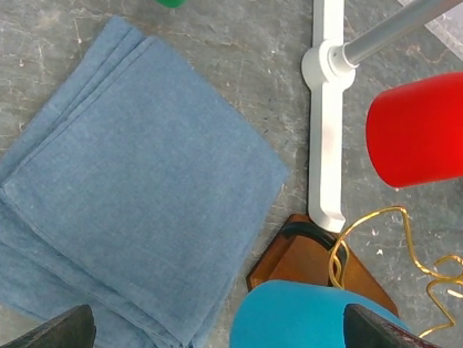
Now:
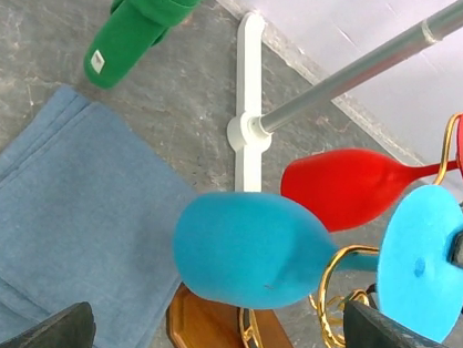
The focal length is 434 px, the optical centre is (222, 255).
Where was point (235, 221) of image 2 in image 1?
moved
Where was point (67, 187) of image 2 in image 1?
[122, 140]
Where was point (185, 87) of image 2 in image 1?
[254, 14]
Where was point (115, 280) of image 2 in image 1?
[179, 247]
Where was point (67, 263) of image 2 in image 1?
[125, 228]
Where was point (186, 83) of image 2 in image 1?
[255, 9]
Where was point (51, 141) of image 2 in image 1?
[103, 85]
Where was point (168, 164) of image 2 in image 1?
[236, 109]
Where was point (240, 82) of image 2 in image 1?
[319, 5]
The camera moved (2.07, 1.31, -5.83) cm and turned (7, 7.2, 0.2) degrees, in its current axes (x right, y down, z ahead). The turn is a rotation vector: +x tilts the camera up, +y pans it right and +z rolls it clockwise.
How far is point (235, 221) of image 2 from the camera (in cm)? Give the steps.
Match in image 1: it moved, so can't triangulate
Depth by eye ≈ 28.2 cm
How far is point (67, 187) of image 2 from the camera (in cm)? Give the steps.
Match in image 1: (122, 140)
Lens distortion: small
With the camera's turn undone = (122, 140) rotated by (-7, -7.2, -0.2) degrees = (65, 193)
Shift in y = 193 - 187 = 6 px, too small to triangulate
Depth by eye ≈ 40.0 cm
